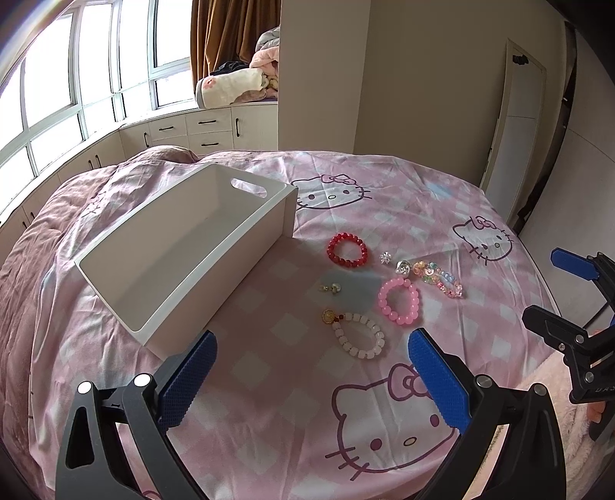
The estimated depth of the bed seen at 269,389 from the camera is 230 millimeters.
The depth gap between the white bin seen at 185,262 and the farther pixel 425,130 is 670 millimeters.
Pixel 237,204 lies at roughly 411 millimeters from the camera.
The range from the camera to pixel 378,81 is 842 millimeters.
